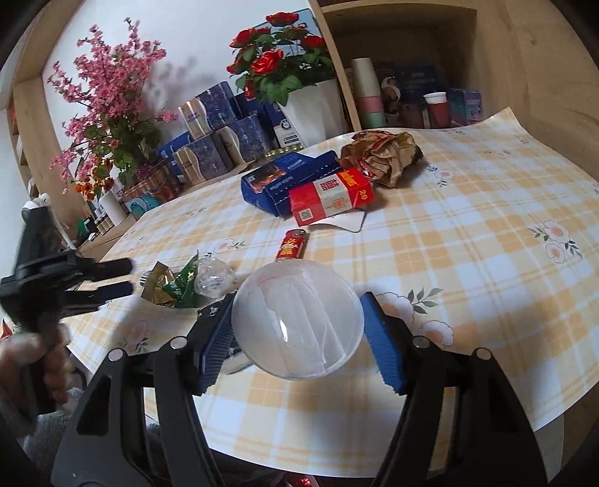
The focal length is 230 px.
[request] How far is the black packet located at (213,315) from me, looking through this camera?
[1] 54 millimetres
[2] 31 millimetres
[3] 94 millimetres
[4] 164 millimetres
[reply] 3
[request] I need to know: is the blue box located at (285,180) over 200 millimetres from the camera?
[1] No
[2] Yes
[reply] 2
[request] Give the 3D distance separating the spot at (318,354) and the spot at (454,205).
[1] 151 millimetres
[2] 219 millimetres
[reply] 2
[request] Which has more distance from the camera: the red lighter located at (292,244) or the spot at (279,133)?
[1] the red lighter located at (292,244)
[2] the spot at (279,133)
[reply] 2
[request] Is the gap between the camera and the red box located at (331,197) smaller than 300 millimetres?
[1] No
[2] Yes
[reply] 2
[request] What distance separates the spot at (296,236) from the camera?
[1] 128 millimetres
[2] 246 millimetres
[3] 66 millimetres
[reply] 2
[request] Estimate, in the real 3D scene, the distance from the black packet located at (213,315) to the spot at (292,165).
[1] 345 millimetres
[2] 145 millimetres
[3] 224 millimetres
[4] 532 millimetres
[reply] 1
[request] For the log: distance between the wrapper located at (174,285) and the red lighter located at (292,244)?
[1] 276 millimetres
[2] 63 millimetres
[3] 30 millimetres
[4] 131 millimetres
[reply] 4
